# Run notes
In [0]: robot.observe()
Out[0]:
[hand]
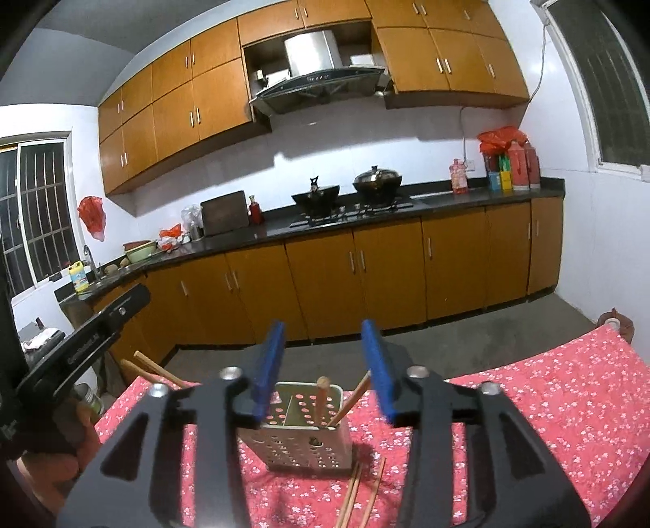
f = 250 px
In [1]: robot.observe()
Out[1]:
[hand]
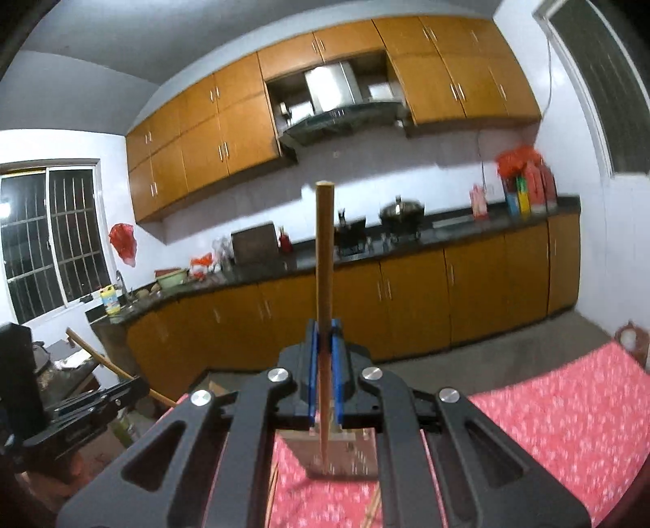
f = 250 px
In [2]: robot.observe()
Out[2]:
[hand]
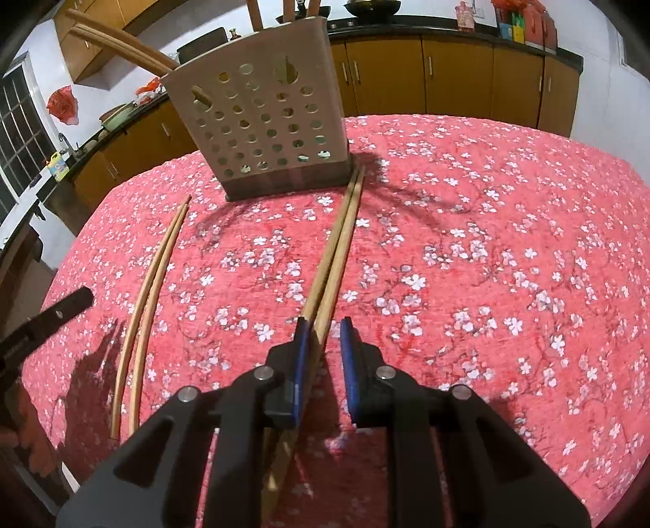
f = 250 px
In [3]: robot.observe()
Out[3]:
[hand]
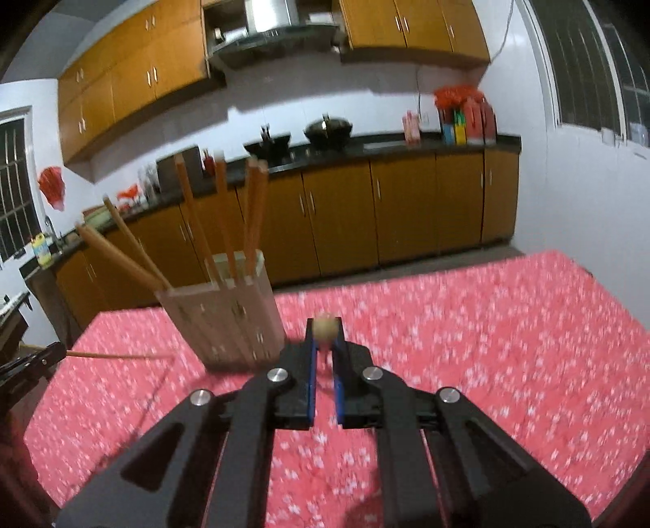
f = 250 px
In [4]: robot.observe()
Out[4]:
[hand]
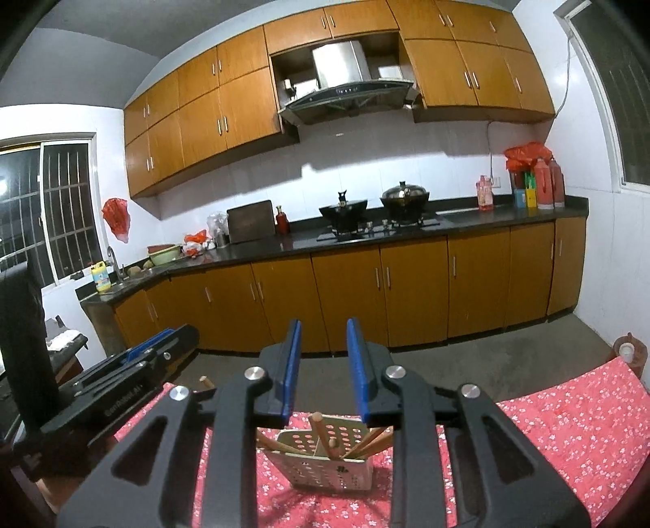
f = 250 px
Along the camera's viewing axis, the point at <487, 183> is 1.45 meters out.
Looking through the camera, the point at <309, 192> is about 1.82 meters away.
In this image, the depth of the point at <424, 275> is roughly 1.28 meters.
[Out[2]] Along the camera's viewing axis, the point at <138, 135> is 1.16 meters out.
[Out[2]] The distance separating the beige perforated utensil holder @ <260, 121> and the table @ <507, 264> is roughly 0.20 meters.
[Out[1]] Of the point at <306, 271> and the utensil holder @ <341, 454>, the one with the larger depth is the point at <306, 271>.
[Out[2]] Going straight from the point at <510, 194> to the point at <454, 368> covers 0.16 meters.
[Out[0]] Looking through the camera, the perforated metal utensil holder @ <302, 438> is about 0.21 meters away.
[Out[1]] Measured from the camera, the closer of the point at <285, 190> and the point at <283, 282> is the point at <283, 282>.
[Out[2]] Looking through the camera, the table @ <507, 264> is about 0.13 meters away.
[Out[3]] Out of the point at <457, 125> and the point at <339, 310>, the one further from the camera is the point at <457, 125>.
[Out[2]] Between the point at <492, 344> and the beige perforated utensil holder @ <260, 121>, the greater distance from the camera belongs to the beige perforated utensil holder @ <260, 121>.
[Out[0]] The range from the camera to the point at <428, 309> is 1.41 meters.
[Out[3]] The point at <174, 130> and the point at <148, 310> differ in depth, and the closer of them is the point at <148, 310>.
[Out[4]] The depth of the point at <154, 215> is 2.08 meters.
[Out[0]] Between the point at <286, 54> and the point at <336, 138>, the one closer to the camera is the point at <286, 54>.
